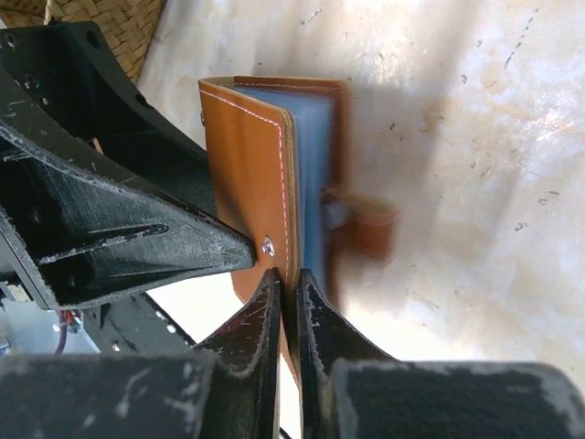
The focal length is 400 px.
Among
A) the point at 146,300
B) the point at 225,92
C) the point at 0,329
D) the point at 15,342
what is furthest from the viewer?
the point at 0,329

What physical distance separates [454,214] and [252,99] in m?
0.086

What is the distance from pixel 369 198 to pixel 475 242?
4.8 cm

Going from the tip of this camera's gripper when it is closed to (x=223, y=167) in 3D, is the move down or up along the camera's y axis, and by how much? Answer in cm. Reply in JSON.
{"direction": "up", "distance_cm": 4.3}

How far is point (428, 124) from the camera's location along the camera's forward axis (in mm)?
149

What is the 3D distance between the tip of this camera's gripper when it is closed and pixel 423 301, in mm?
60

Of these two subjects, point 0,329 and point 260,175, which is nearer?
point 260,175

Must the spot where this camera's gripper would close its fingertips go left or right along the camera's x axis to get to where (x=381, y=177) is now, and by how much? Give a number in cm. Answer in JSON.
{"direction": "right", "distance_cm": 3.8}

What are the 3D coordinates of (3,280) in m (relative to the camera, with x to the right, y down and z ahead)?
(-0.114, 0.024, 0.156)

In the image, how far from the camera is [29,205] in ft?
0.474

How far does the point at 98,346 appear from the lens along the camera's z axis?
42.1cm

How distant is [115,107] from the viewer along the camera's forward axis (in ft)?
0.577

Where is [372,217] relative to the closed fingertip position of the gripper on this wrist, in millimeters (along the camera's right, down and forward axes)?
(35, -22, 25)

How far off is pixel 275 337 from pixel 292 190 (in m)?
0.049

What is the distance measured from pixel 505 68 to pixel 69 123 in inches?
6.84

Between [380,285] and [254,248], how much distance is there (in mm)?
62

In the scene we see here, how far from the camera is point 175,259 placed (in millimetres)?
160

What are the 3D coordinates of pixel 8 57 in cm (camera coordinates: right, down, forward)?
(-10.5, -6.0, 14.8)

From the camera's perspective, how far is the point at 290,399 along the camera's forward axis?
0.236 m

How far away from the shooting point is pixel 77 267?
0.536 feet

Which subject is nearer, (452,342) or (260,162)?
(260,162)

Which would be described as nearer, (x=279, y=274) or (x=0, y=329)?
(x=279, y=274)

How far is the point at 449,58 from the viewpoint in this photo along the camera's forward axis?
139mm

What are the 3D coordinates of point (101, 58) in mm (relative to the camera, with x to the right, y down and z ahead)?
(-84, -71, 176)

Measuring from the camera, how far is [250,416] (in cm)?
5.1

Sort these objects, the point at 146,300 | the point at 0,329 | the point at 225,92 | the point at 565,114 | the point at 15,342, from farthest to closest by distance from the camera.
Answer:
1. the point at 0,329
2. the point at 15,342
3. the point at 146,300
4. the point at 225,92
5. the point at 565,114

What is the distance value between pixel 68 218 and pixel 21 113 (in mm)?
41
